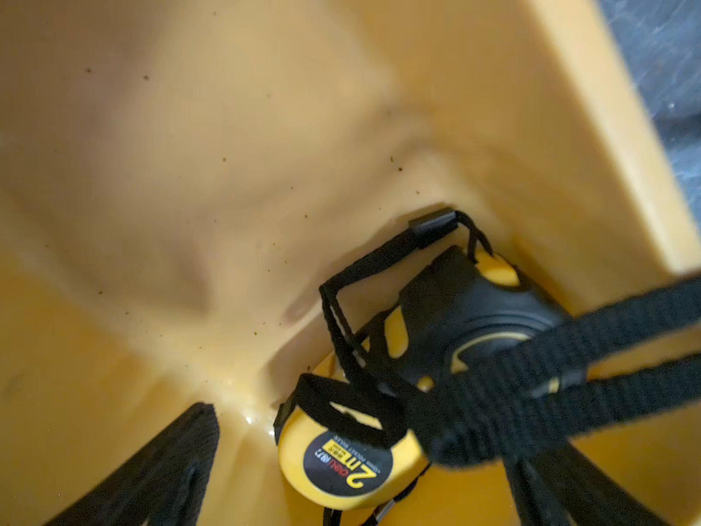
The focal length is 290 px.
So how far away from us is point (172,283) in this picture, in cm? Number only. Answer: 12
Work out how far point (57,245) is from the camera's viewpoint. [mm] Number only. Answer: 110
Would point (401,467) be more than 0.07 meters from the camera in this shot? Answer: yes
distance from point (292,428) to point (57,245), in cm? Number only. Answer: 11
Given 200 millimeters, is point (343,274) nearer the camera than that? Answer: yes
